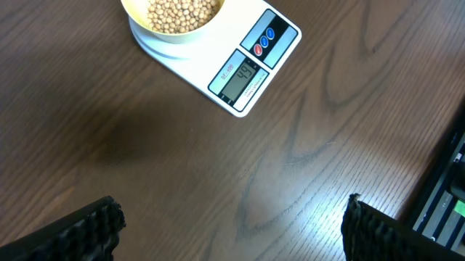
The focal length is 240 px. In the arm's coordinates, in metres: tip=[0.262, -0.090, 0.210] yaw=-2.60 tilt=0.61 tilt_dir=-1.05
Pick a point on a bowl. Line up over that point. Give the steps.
Bowl: pixel (136, 14)
Going straight down, the gripper lands at: (230, 181)
Error right in the image ≈ -0.108 m
Error up in the image ≈ 0.185 m
Image right, in the arm's axes = (cos(yaw), sin(yaw)) = (cos(-2.60), sin(-2.60)) = (-0.857, -0.516)
Image up, in the arm's axes = (-sin(yaw), cos(yaw)) = (0.516, -0.857)
Move = error right * image right + error up * image up = -0.108 * (-0.857, -0.516) + 0.185 * (0.516, -0.857) = (0.188, -0.103) m
Goal = tip + move = (0.262, -0.090) + (0.188, -0.103) = (0.450, -0.193) m
Distance to move = sqrt(0.188^2 + (-0.103)^2) = 0.214 m
Lined up already (within 0.02 m)? 0.214 >= 0.02, so no
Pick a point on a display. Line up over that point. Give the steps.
Display: pixel (245, 72)
Going straight down, the gripper lands at: (230, 181)
Error right in the image ≈ 0.018 m
Error up in the image ≈ 0.143 m
Image right, in the arm's axes = (cos(yaw), sin(yaw)) = (cos(-2.60), sin(-2.60)) = (-0.857, -0.516)
Image up, in the arm's axes = (-sin(yaw), cos(yaw)) = (0.516, -0.857)
Move = error right * image right + error up * image up = 0.018 * (-0.857, -0.516) + 0.143 * (0.516, -0.857) = (0.058, -0.132) m
Goal = tip + move = (0.262, -0.090) + (0.058, -0.132) = (0.320, -0.222) m
Distance to move = sqrt(0.058^2 + (-0.132)^2) = 0.144 m
Lined up already (within 0.02 m)? 0.144 >= 0.02, so no
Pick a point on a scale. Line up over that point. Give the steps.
Scale: pixel (229, 61)
Going straight down, the gripper lands at: (230, 181)
Error right in the image ≈ -0.002 m
Error up in the image ≈ 0.155 m
Image right, in the arm's axes = (cos(yaw), sin(yaw)) = (cos(-2.60), sin(-2.60)) = (-0.857, -0.516)
Image up, in the arm's axes = (-sin(yaw), cos(yaw)) = (0.516, -0.857)
Move = error right * image right + error up * image up = -0.002 * (-0.857, -0.516) + 0.155 * (0.516, -0.857) = (0.082, -0.132) m
Goal = tip + move = (0.262, -0.090) + (0.082, -0.132) = (0.344, -0.222) m
Distance to move = sqrt(0.082^2 + (-0.132)^2) = 0.155 m
Lined up already (within 0.02 m)? 0.155 >= 0.02, so no
